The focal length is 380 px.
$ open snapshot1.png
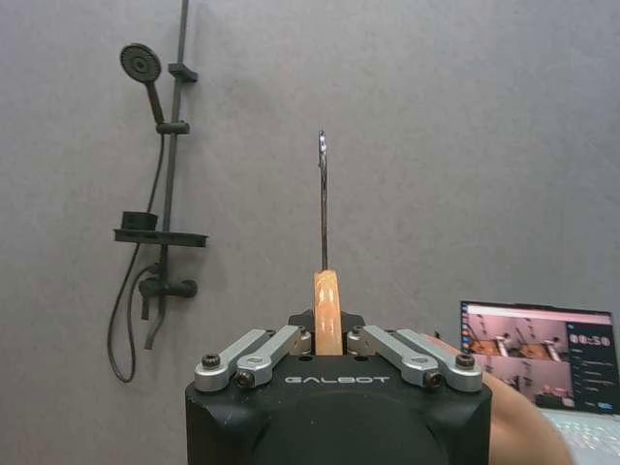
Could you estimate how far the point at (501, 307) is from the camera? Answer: Roughly 0.90 meters.
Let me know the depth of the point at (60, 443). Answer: Roughly 1.33 meters.
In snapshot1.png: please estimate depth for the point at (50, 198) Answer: Roughly 1.38 meters.
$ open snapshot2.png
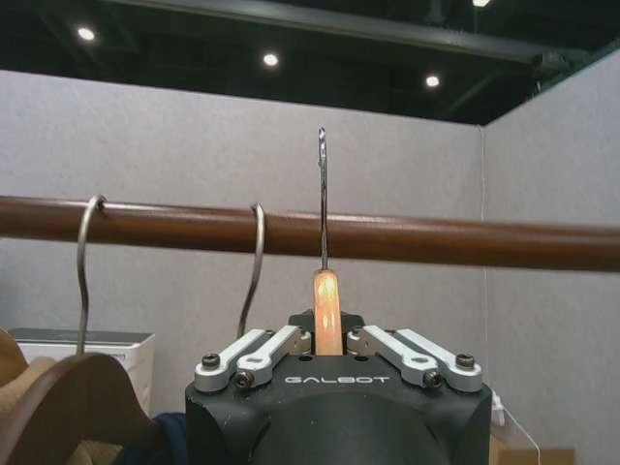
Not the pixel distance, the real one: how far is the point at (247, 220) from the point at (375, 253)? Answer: Roughly 0.07 meters.
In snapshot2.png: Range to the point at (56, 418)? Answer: Roughly 0.18 meters.
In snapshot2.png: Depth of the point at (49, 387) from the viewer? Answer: Roughly 0.18 meters.
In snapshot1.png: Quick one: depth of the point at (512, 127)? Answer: Roughly 1.07 meters.
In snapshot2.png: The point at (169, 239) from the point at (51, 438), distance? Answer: Roughly 0.11 meters.
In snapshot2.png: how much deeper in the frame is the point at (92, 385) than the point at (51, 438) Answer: Roughly 0.03 meters.
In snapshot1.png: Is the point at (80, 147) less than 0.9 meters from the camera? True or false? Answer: False.
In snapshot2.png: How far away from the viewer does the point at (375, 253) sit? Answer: Roughly 0.19 meters.
